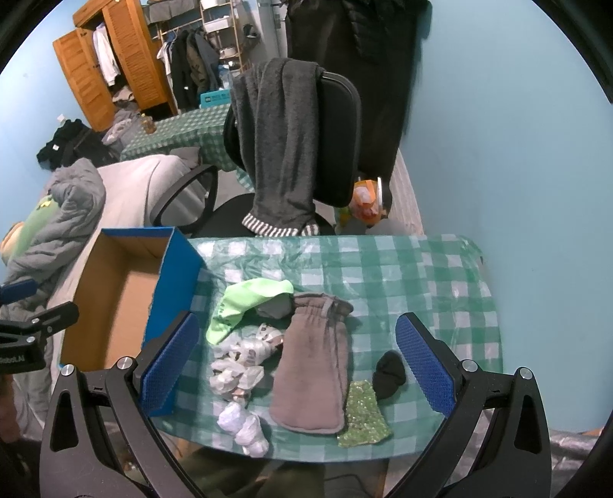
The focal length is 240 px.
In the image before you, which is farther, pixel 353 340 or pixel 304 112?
pixel 304 112

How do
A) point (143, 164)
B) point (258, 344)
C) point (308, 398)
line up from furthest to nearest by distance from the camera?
point (143, 164)
point (258, 344)
point (308, 398)

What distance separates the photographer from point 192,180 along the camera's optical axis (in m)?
0.69

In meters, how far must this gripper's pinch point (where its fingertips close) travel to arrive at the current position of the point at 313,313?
0.20

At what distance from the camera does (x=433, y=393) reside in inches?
2.54

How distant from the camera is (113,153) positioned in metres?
1.52

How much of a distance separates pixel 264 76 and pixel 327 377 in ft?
2.19

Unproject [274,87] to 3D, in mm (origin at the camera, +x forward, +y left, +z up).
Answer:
(501, 58, 412)

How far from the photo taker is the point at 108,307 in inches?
15.23

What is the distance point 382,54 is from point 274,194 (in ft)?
2.22

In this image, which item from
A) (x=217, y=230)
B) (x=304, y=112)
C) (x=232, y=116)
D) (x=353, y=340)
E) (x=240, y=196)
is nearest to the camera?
(x=353, y=340)

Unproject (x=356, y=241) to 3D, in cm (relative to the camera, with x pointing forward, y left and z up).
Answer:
(42.6, -10.9, 1.2)

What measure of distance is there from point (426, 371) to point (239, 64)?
235.7cm

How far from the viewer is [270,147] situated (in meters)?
0.62

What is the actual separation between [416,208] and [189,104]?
210.3 centimetres

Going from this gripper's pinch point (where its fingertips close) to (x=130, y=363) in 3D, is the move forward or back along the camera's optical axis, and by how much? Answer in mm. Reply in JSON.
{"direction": "back", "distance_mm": 67}

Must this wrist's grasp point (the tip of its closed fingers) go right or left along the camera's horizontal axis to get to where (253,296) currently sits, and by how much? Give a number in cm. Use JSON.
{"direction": "left", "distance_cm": 6.2}

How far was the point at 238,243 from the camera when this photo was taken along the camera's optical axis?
1.473 ft

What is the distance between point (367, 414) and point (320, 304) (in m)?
0.17

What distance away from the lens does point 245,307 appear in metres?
0.34

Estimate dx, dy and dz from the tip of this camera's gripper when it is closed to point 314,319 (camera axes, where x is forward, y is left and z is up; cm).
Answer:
(18.7, -2.3, -6.1)

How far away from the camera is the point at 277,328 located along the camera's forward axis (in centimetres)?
36.0

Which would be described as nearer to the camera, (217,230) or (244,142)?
(244,142)

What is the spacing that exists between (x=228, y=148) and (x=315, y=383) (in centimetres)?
69.4

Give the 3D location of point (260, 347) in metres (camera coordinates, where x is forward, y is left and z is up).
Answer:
(0.308, 0.051, -0.138)

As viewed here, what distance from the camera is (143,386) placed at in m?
0.06
